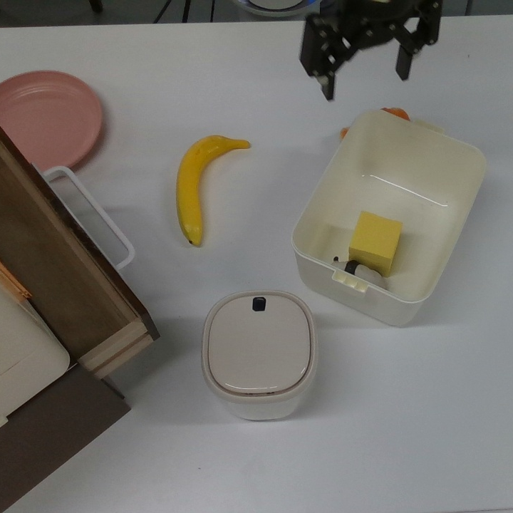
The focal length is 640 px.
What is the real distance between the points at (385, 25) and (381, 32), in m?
0.011
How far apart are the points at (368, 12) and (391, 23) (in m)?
0.048
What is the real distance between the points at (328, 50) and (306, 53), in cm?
2.5
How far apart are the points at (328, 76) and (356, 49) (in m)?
0.042
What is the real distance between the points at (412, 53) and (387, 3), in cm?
11.1
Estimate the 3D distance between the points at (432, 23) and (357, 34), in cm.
8.8
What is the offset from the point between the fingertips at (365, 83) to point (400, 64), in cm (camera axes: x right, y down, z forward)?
4.0, -2.2, 0.0
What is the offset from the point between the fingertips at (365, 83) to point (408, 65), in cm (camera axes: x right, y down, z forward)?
4.8, -1.7, -1.3
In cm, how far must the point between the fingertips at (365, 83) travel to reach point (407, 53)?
5.7
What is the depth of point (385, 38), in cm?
65.8
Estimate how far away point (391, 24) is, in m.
0.635
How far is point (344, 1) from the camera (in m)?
0.605
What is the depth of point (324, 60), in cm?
66.3
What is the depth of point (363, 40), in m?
0.637
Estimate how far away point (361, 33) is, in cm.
63.3
